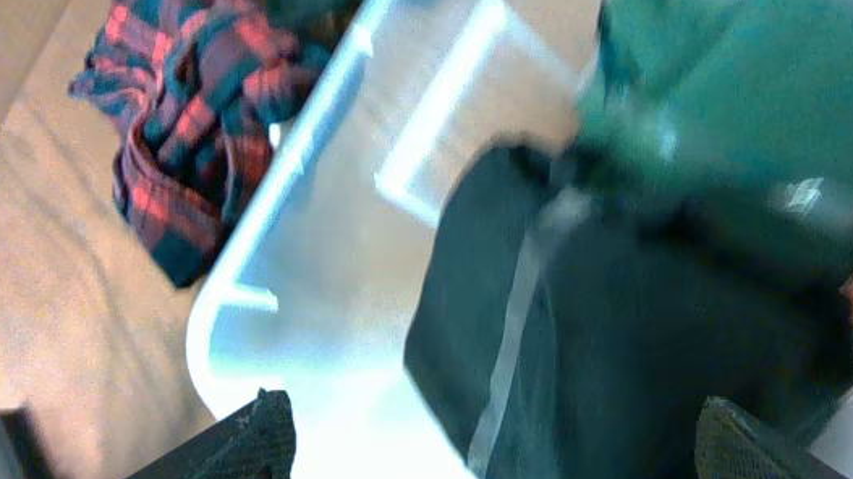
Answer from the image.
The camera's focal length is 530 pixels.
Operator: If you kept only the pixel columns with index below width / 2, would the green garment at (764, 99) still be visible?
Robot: No.
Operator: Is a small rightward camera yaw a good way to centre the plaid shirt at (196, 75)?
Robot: No.
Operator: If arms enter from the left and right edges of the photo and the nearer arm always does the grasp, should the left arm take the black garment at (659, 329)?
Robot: No.
